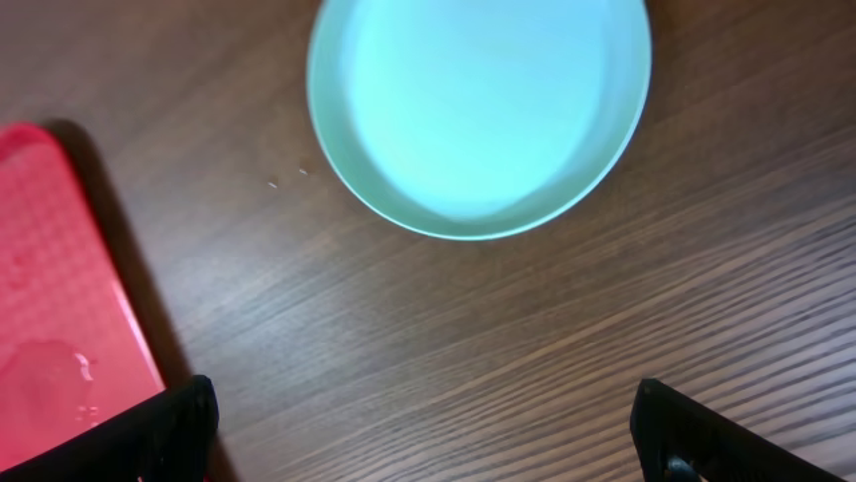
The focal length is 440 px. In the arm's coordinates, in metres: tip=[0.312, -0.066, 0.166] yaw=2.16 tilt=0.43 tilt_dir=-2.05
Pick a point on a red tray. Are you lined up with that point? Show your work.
Red tray: at (78, 370)
Going straight down, the gripper lands at: (487, 281)
Gap right in the image ≈ -0.332 m
Gap up in the image ≈ -0.088 m
Image right, in the arm's axes = (cos(yaw), sin(yaw)) = (cos(2.16), sin(2.16)) = (-0.556, 0.831)
Image up, in the arm's axes = (-sin(yaw), cos(yaw)) = (-0.831, -0.556)
Move = gap right × image right + gap up × image up = -0.332 × (-0.556, 0.831) + (-0.088) × (-0.831, -0.556) = (0.258, -0.227) m
Goal = tip + move = (0.312, -0.066) + (0.258, -0.227) = (0.570, -0.293) m
Length of the move = √(0.258² + (-0.227)²) = 0.344 m
Lined up (within 0.02 m)? 0.344 ≥ 0.02, so no
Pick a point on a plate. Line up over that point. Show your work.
Plate: at (476, 94)
Going straight down, the gripper lands at: (487, 281)
Gap right in the image ≈ -0.007 m
Gap up in the image ≈ 0.112 m
Image right, in the arm's axes = (cos(yaw), sin(yaw)) = (cos(2.16), sin(2.16)) = (-0.556, 0.831)
Image up, in the arm's axes = (-sin(yaw), cos(yaw)) = (-0.831, -0.556)
Move = gap right × image right + gap up × image up = -0.007 × (-0.556, 0.831) + 0.112 × (-0.831, -0.556) = (-0.089, -0.068) m
Goal = tip + move = (0.312, -0.066) + (-0.089, -0.068) = (0.223, -0.134) m
Length of the move = √((-0.089)² + (-0.068)²) = 0.112 m
Already lined up (within 0.02 m)? 0.112 ≥ 0.02, so no
